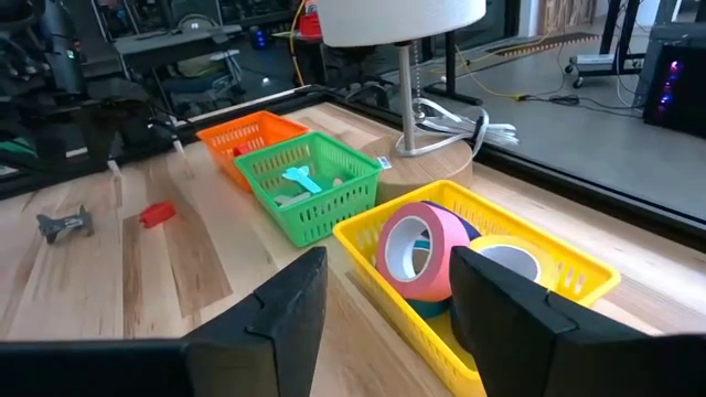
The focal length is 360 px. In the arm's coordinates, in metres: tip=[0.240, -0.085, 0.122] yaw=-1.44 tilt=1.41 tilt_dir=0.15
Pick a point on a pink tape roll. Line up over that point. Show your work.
Pink tape roll: at (416, 248)
Spot straight below the gripper: below the image
Error right in the image ≈ 0.015 m
Error up in the image ≈ 0.123 m
Image right, in the arm's axes = (cos(yaw), sin(yaw)) = (cos(-1.44), sin(-1.44)) = (0.130, -0.991)
Image up, in the arm's axes = (-sin(yaw), cos(yaw)) = (0.991, 0.130)
Move = error right × image right + error up × image up = 0.015 × (0.130, -0.991) + 0.123 × (0.991, 0.130) = (0.124, 0.001) m
Target = tip + move = (0.240, -0.085) + (0.124, 0.001) = (0.364, -0.084) m
Length of the move = √(0.124² + 0.001²) = 0.124 m
Already lined up (within 0.02 m)? 0.124 ≥ 0.02, so no
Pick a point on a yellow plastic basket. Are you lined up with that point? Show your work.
Yellow plastic basket: at (574, 275)
Spot straight below the gripper: below the image
Error right in the image ≈ 0.105 m
Error up in the image ≈ 0.079 m
Image right, in the arm's axes = (cos(yaw), sin(yaw)) = (cos(-1.44), sin(-1.44)) = (0.130, -0.991)
Image up, in the arm's axes = (-sin(yaw), cos(yaw)) = (0.991, 0.130)
Move = error right × image right + error up × image up = 0.105 × (0.130, -0.991) + 0.079 × (0.991, 0.130) = (0.092, -0.094) m
Target = tip + move = (0.240, -0.085) + (0.092, -0.094) = (0.332, -0.179) m
Length of the move = √(0.092² + (-0.094)²) = 0.132 m
Lined up (within 0.02 m)? 0.132 ≥ 0.02, so no
